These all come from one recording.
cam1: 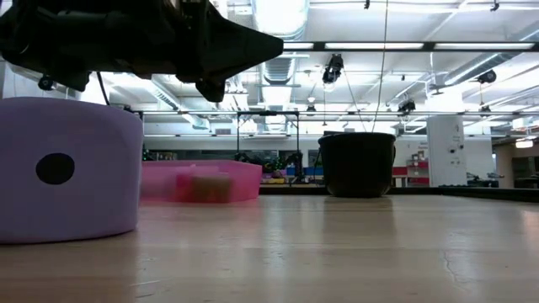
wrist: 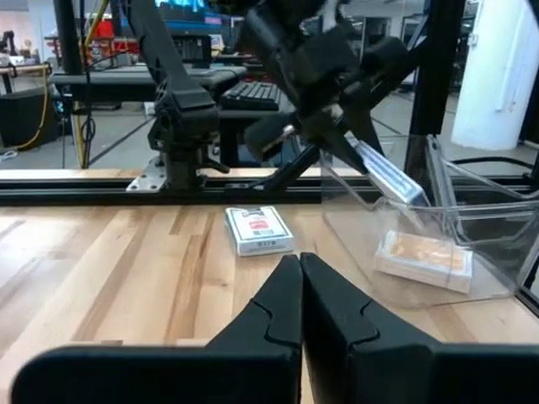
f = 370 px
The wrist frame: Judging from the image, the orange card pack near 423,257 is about 8cm long.
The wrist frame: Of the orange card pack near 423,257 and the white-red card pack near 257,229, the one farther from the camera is the white-red card pack.
